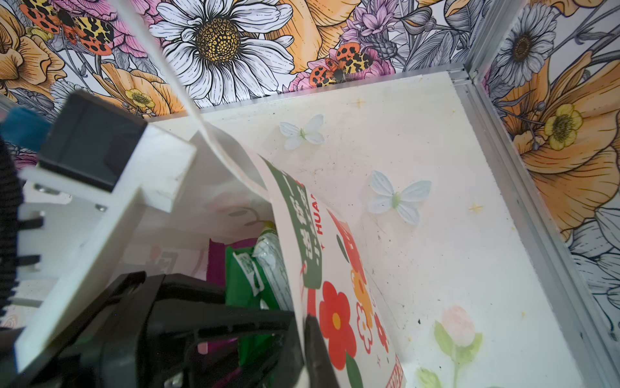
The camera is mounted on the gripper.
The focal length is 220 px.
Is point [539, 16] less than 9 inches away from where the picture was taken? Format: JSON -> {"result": false}
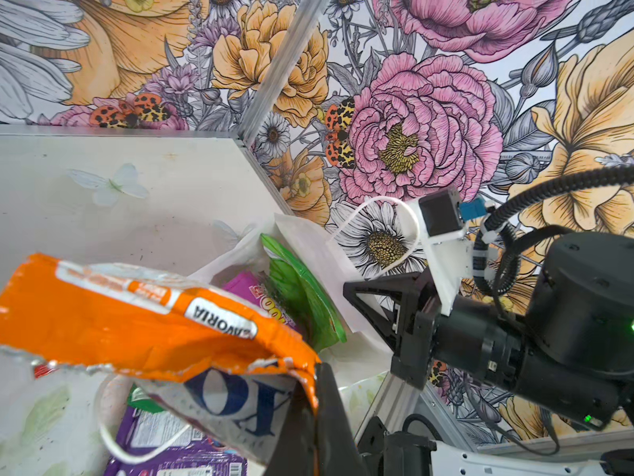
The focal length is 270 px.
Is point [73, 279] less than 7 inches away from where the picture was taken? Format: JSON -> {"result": true}
